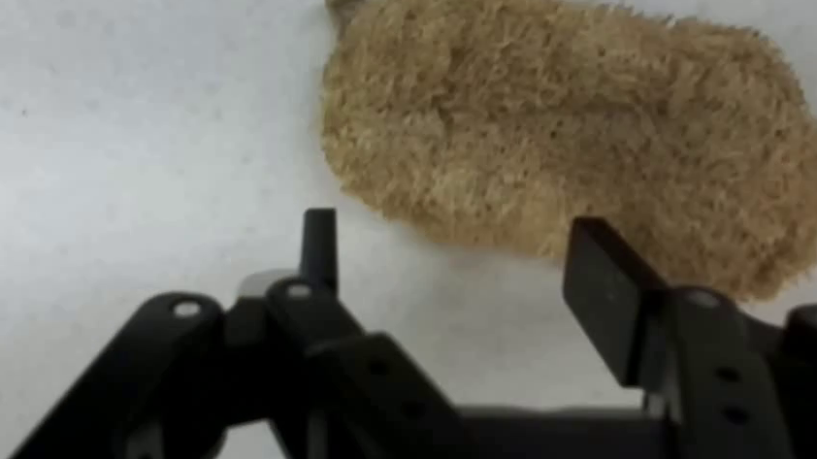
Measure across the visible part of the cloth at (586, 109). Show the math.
Actual size ~ 6.9 cm
Edge pixels: (557, 262), (607, 4)
Size in pixels = sqrt((607 - 557)**2 + (262 - 4)**2) = 263 px
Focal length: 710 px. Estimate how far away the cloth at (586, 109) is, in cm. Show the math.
Distance from the camera = focal length * actual size / size in pixels = 710 * 6.9 / 263 = 18.6 cm
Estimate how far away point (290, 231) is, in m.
0.222
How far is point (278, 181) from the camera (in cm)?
21.4
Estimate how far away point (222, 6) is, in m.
0.192
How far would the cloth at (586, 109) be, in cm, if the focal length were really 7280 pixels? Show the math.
Distance from the camera = focal length * actual size / size in pixels = 7280 * 6.9 / 263 = 191.0 cm
